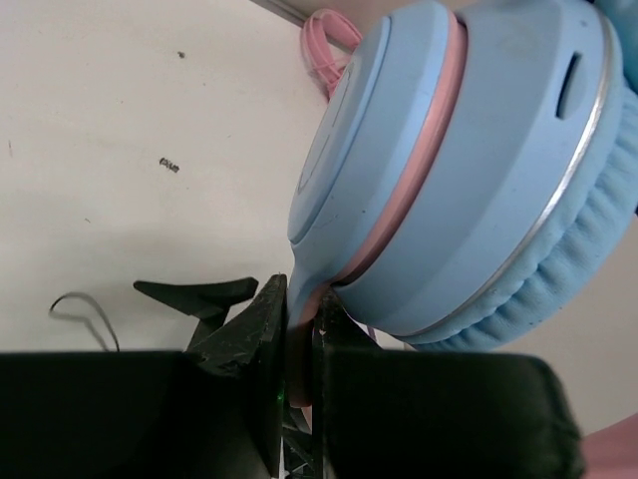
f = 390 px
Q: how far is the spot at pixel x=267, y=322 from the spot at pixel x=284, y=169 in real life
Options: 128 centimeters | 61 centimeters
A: 61 centimeters
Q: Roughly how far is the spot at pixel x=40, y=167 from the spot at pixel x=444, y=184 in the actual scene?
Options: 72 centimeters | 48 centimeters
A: 48 centimeters
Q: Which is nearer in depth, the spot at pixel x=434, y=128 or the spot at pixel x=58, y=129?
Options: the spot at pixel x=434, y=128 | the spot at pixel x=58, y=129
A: the spot at pixel x=434, y=128
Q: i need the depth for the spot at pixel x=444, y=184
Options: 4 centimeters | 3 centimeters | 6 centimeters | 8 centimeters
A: 8 centimeters
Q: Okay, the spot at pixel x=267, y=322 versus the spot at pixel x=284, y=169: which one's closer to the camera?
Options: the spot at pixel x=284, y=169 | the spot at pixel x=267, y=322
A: the spot at pixel x=267, y=322
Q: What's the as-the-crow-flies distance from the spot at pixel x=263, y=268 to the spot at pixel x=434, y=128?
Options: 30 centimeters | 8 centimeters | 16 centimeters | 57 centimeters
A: 57 centimeters
